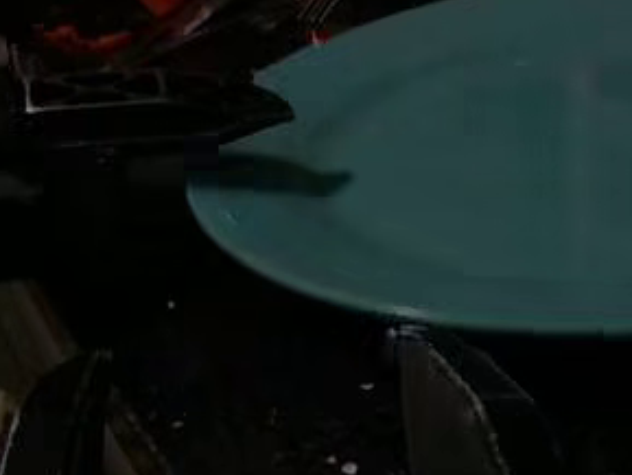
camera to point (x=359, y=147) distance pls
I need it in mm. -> 278
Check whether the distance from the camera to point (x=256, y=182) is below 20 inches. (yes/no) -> yes
